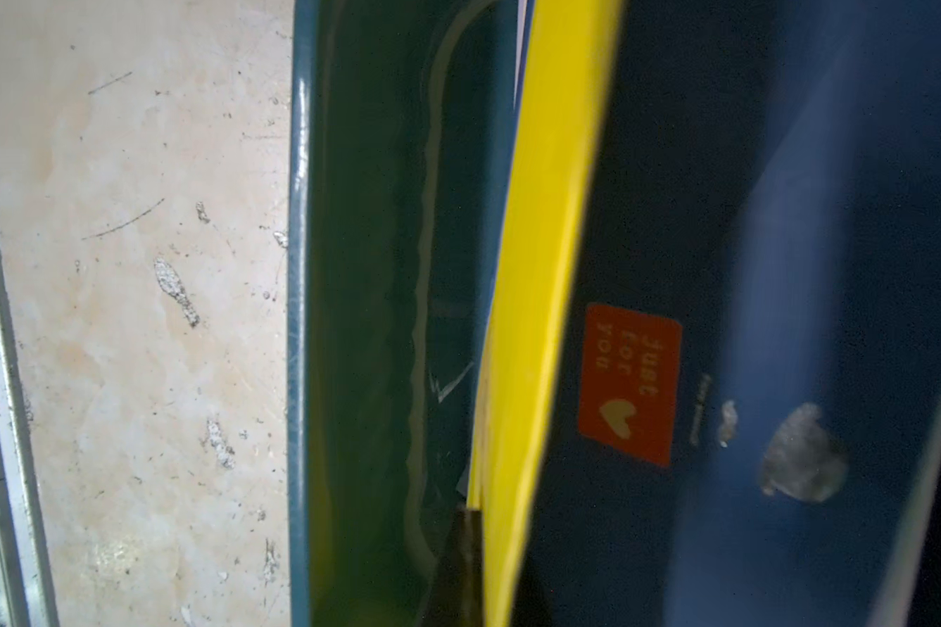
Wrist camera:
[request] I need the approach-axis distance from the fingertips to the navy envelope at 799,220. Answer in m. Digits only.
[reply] 0.031
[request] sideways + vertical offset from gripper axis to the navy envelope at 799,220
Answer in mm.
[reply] 69 to the right, 52 up
